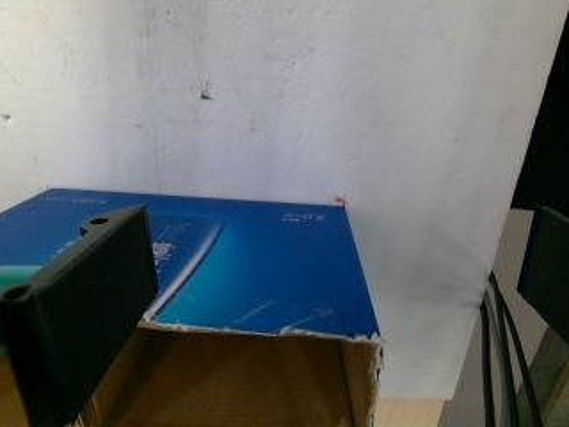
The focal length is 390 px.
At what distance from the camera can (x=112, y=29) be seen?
0.274m

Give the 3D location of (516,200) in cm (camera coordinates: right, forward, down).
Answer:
(23.9, 38.5, -1.4)

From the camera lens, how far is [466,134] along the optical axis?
295mm

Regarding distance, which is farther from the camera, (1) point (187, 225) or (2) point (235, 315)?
(1) point (187, 225)

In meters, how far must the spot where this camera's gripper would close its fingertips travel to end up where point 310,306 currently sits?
0.084

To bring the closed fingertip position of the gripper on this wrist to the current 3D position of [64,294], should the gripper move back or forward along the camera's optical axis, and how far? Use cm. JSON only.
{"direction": "back", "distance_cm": 4.6}

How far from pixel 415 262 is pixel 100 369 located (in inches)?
11.87

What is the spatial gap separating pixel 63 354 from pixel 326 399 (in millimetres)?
222

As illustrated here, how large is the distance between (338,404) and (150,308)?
0.471ft

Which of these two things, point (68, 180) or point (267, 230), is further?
point (68, 180)

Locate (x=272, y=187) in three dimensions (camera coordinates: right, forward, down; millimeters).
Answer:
(-9, 314, -21)

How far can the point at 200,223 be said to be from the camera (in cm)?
27.2

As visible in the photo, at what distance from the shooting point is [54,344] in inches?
2.52

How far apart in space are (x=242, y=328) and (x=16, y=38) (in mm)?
265

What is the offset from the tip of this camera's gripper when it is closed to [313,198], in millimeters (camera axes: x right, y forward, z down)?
(9, 204, -20)

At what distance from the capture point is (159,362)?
0.281 metres

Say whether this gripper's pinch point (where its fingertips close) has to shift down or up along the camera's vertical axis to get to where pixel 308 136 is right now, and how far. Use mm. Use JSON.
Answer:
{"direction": "up", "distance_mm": 67}

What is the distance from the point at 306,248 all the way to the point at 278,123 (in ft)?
0.348

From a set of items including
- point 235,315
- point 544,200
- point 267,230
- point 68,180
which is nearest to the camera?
point 235,315

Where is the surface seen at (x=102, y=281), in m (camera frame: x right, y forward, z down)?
(-0.036, 0.077, 0.013)

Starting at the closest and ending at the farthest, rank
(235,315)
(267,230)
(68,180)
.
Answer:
(235,315), (267,230), (68,180)

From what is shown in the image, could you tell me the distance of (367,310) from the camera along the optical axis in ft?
0.615

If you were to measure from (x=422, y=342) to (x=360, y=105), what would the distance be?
0.771 feet

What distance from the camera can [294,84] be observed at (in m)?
0.285

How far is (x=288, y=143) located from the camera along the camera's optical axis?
30.1 centimetres

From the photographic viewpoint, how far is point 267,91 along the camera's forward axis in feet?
0.943

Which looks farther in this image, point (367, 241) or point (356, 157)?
point (367, 241)
